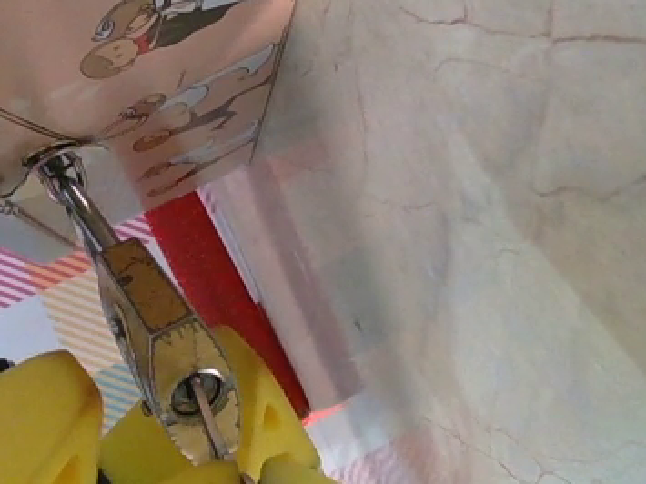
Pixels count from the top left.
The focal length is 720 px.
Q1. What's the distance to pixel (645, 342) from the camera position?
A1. 82 mm.

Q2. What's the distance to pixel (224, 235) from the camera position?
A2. 447 mm.

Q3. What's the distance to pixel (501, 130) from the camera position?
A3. 89 mm.

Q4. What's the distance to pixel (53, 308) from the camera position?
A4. 618 mm.

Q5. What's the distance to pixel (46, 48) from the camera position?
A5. 104 mm.

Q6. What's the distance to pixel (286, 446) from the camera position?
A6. 147 mm.

